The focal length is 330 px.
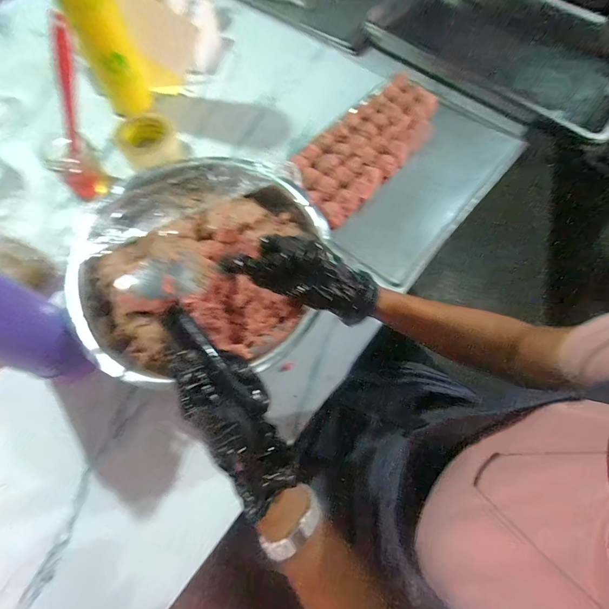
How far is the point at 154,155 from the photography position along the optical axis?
2.077 ft

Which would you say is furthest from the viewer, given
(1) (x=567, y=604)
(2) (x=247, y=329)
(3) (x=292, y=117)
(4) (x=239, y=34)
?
(4) (x=239, y=34)

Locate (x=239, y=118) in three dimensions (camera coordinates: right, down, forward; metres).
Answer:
(-0.137, -0.396, 0.706)

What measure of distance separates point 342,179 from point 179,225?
311 mm

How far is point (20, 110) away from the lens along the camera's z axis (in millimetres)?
702

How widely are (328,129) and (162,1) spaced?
0.396m

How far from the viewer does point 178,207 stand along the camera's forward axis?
1.557 feet

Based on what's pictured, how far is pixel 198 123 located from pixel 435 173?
51.1cm

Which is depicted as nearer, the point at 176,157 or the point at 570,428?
the point at 570,428

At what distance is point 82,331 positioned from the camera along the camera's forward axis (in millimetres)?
405

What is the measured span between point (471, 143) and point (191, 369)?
0.740 metres

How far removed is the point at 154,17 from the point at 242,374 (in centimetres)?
76.7

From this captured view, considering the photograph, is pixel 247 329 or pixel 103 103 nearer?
pixel 247 329

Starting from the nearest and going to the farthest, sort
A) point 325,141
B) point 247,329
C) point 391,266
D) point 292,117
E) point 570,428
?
point 570,428
point 247,329
point 391,266
point 325,141
point 292,117

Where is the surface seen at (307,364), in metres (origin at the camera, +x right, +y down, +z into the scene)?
(0.004, 0.089, 0.497)

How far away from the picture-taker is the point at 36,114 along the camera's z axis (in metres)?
0.720

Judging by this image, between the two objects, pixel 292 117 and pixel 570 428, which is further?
pixel 292 117

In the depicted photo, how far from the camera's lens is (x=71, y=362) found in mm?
435

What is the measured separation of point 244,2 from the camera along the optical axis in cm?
82.3

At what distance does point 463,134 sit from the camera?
71.5cm

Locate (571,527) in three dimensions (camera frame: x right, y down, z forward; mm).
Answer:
(145, 121, 181)

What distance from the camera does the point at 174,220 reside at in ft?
1.544

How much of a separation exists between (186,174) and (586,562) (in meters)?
0.559
